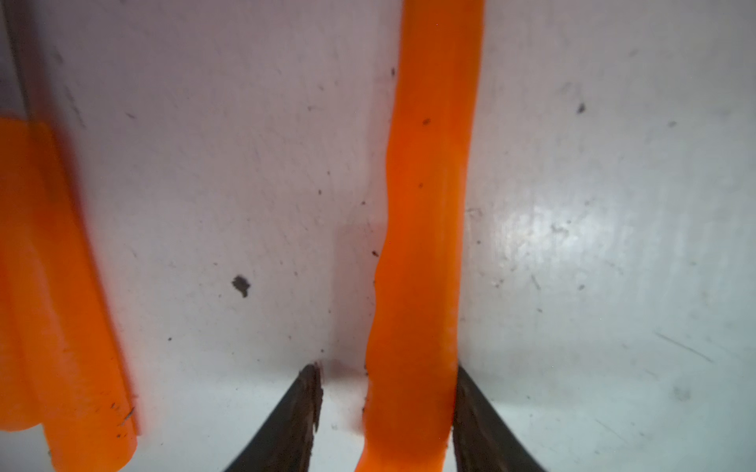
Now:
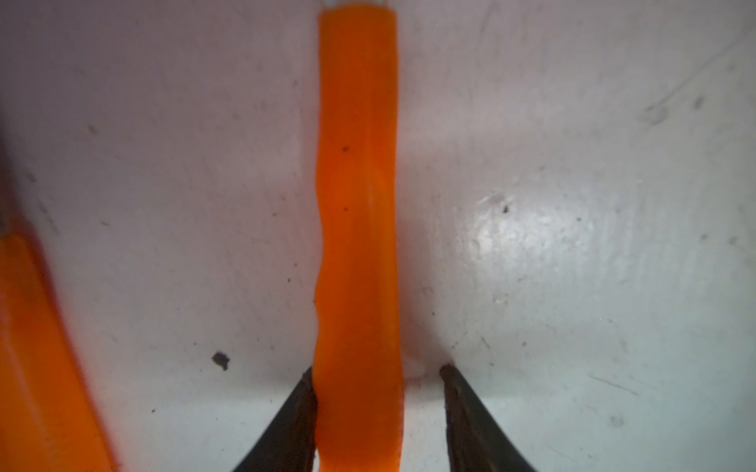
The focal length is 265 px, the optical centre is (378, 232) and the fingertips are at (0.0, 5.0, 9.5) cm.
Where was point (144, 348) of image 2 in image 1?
[165, 267]
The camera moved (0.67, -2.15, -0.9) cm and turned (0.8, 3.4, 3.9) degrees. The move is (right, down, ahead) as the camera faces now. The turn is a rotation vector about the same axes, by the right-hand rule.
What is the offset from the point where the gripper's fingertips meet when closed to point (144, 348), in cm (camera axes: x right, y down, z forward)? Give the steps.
Same point in image 1: (165, 267)
Lens distortion: small
Corrected for the turn = (165, 267) rotated by (-0.8, -3.4, -3.9) degrees = (140, 288)
Shift in y = 288 - 348 = -60 px
Pixels from centre = 288 - 232 = 56 px
Depth = (focal length · move down - pixels from centre · move ahead) / shift = (265 · (-2.15) - 56 · (-0.9)) / (-60) = (-569.75 - (-50.4)) / (-60) = -519.35 / (-60) = 8.7 cm
Right of the camera ≈ -7.7 cm
Down from the camera ≈ 3.6 cm
Offset = (right, down, depth) - fingertips = (-7.7, 3.6, 8.7) - (0.0, 5.0, 9.5) = (-7.7, -1.4, -0.8) cm
Would closing now pinch that exact spot? no
